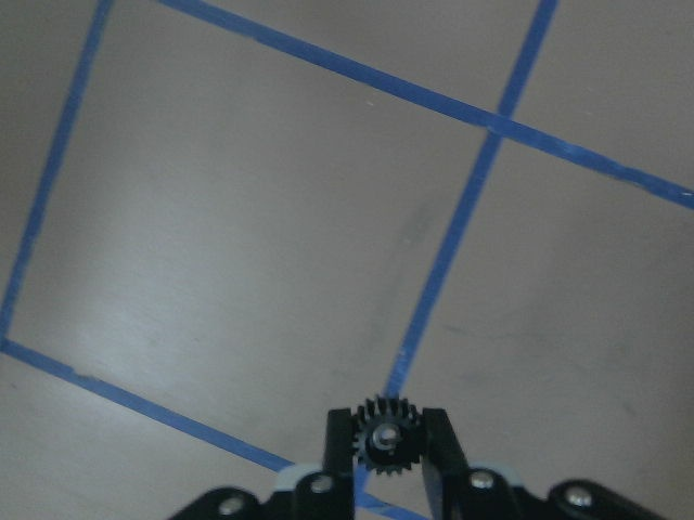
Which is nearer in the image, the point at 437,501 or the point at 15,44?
the point at 437,501

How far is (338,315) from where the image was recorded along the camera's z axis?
0.305 m

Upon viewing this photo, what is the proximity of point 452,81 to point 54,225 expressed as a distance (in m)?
0.259

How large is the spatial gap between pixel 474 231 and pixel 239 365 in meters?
0.164

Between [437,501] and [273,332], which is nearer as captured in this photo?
[437,501]

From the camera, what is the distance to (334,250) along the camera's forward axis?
0.302 metres

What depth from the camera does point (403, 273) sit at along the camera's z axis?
0.299m

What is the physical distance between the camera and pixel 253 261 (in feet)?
1.007

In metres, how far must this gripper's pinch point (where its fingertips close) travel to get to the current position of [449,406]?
0.154

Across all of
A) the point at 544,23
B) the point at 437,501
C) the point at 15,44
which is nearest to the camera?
the point at 437,501

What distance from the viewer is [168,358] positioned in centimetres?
31.7

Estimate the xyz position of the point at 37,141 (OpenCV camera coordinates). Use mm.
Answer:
(-195, -74, 314)

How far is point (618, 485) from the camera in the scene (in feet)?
0.974

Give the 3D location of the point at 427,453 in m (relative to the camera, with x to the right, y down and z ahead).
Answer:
(0.021, 0.051, 0.133)

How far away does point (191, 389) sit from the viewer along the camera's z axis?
1.039 feet

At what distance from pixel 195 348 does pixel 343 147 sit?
0.503 ft

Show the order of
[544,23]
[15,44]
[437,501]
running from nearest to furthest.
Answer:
[437,501] < [544,23] < [15,44]

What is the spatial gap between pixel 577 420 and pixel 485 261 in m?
0.109

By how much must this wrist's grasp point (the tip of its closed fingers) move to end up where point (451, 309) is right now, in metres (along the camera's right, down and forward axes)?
(0.049, -0.028, 0.138)

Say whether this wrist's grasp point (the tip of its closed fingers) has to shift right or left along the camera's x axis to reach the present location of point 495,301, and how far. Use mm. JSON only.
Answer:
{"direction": "right", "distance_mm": 74}

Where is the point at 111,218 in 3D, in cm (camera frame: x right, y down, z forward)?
(-14.8, -2.6, 31.3)

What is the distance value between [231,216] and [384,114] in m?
0.110

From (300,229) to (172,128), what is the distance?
9.9 cm

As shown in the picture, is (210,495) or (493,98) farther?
(493,98)

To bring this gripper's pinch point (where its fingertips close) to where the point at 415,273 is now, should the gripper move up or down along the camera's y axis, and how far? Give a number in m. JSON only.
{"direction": "up", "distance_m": 0.050}

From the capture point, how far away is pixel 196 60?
30.1 centimetres

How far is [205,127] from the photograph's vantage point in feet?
0.996
